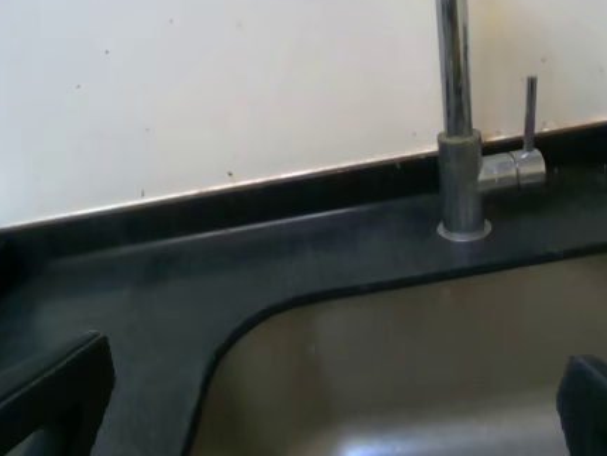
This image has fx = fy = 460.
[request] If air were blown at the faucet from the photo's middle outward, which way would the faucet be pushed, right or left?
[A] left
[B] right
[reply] B
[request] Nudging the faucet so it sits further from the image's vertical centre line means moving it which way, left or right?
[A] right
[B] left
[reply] A
